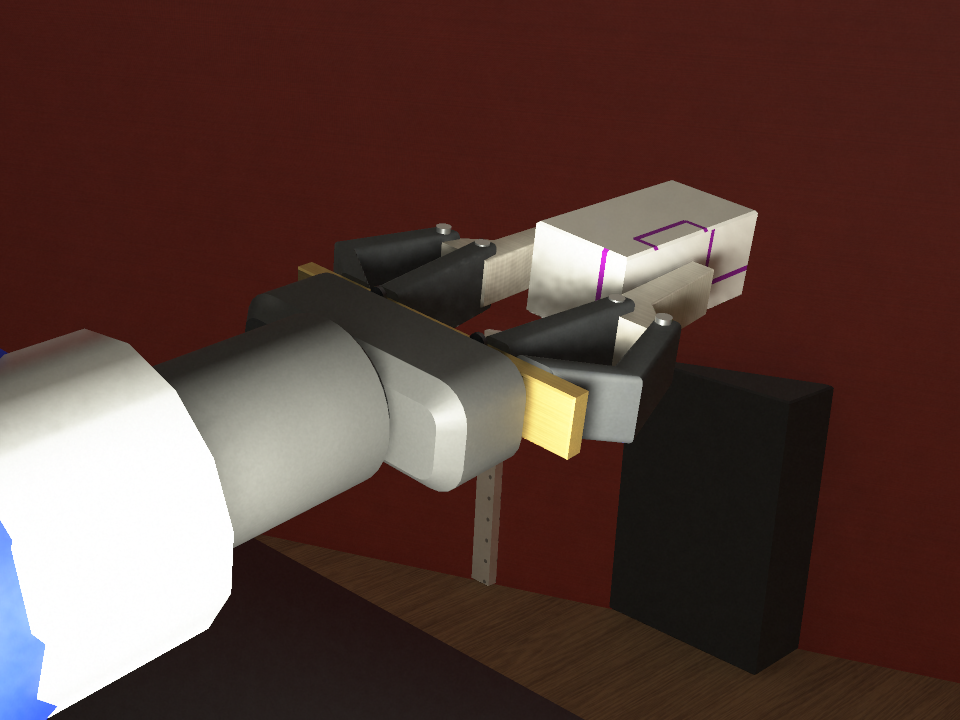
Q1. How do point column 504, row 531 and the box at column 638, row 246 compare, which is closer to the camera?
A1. Should be the box at column 638, row 246.

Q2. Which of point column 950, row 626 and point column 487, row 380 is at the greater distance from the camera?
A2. Point column 950, row 626 is the more distant one.

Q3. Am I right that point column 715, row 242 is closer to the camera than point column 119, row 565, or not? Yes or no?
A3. No.

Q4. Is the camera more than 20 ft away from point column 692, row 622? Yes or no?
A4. No.

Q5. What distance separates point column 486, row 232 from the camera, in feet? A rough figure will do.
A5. About 9 ft from the camera.

